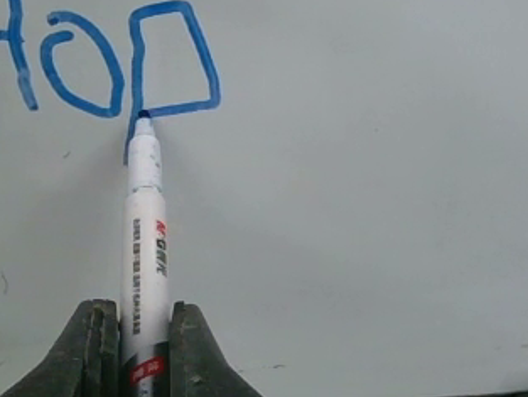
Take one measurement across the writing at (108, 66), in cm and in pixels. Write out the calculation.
Real span ≈ 4.3 cm
Edges: (42, 72), (212, 57)
Span in pixels = √((212 - 42)² + (72 - 57)²) = 171 px
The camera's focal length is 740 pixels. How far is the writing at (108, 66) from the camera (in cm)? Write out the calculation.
Depth = focal length · real span / span in pixels = 740 · 4.3 / 171 = 18.6 cm
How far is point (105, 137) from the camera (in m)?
0.20
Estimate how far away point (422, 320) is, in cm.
25.6
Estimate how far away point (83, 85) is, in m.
0.19
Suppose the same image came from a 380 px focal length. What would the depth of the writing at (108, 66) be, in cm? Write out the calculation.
Depth = focal length · real span / span in pixels = 380 · 4.3 / 171 = 9.6 cm
